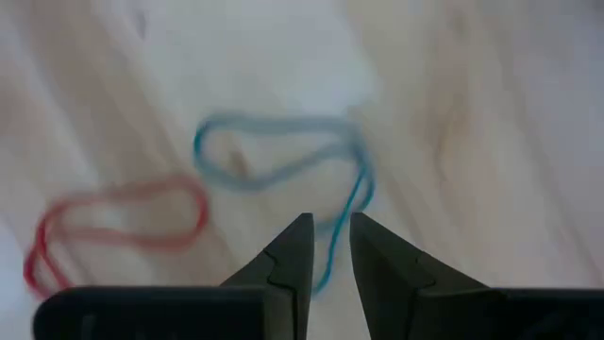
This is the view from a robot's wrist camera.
<question>How much more distant from the viewpoint is the point at <132, 219> than the point at <375, 235>?
Options: 5.3 cm | 3.2 cm</question>
<answer>5.3 cm</answer>
<question>depth from camera for the point at <568, 110>
Options: 4.7 cm | 14.8 cm | 8.3 cm | 2.6 cm</question>
<answer>14.8 cm</answer>
<question>How far is the point at <568, 110> away from the point at <534, 280>?
Options: 1.9 cm | 4.1 cm | 8.5 cm | 0.9 cm</question>
<answer>8.5 cm</answer>
